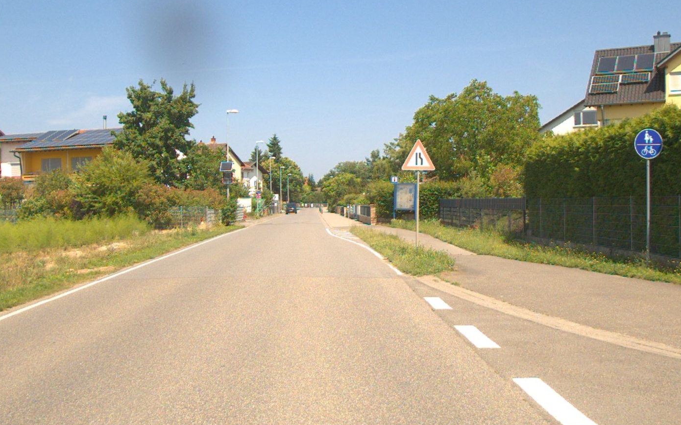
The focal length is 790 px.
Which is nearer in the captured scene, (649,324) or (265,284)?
(649,324)

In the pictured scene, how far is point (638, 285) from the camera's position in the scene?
1433 centimetres

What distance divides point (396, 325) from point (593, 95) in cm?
4202

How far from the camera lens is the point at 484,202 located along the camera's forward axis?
35128 mm

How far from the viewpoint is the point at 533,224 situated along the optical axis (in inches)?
1082

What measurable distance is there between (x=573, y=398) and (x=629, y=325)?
13.3ft

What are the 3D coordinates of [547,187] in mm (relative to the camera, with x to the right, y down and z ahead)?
(6676, -768, 25689)

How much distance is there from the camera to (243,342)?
8.73m

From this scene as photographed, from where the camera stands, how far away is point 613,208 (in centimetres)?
2017

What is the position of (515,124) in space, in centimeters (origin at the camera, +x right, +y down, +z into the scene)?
(1195, -574, 5413)

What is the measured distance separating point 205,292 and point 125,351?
5099 mm

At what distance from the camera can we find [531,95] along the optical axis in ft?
193

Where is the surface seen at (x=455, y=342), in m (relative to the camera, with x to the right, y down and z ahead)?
(1.27, 1.37, 8.77)

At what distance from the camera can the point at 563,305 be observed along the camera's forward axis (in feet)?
38.7

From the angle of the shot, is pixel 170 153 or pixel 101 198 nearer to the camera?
pixel 101 198

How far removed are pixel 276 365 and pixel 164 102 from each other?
5139 cm

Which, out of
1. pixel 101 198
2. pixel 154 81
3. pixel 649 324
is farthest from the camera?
pixel 154 81

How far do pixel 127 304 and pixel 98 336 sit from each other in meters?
3.02

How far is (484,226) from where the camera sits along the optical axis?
114 ft

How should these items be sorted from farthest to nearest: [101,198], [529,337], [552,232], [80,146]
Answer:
[80,146] > [101,198] > [552,232] > [529,337]

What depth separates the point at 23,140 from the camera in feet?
229

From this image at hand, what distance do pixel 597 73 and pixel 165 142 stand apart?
29218 mm

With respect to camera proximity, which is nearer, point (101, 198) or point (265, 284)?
point (265, 284)
